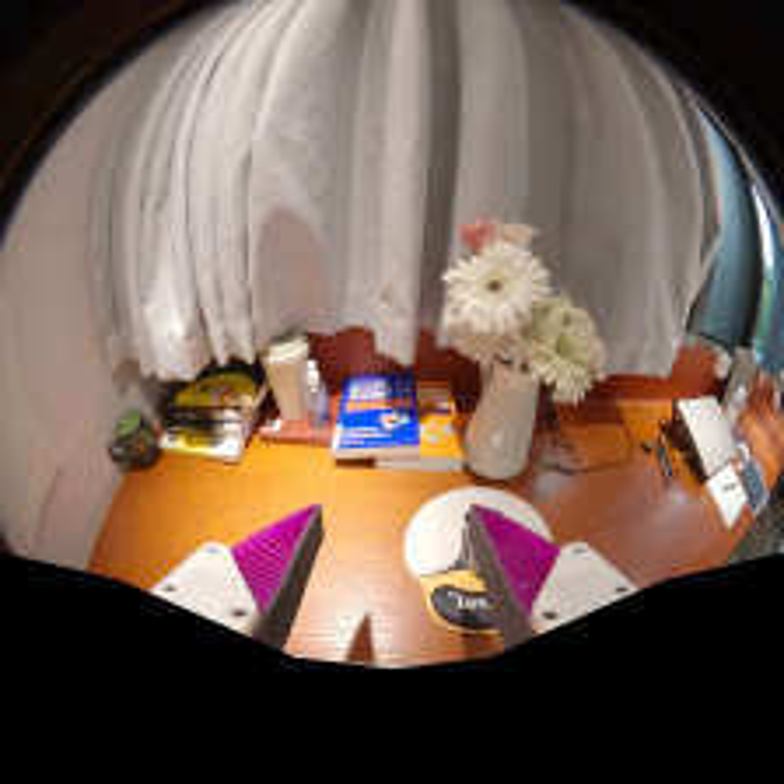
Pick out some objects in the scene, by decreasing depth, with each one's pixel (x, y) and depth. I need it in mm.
black cable: [561, 442]; 565 mm
red book: [274, 428]; 562 mm
blue book: [376, 418]; 546 mm
clear plastic bottle: [316, 411]; 535 mm
white cup: [285, 358]; 489 mm
white vase: [498, 435]; 458 mm
white flower: [484, 348]; 363 mm
pink flower: [477, 236]; 327 mm
white flower: [568, 351]; 318 mm
white flower: [491, 295]; 302 mm

